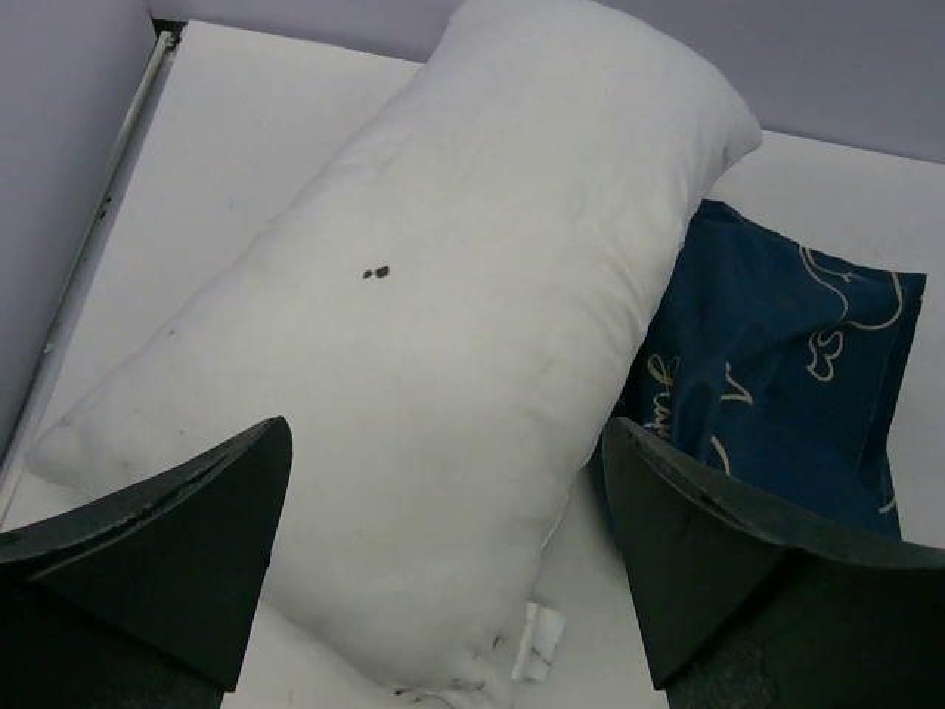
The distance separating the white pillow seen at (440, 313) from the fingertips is 20.8 centimeters.
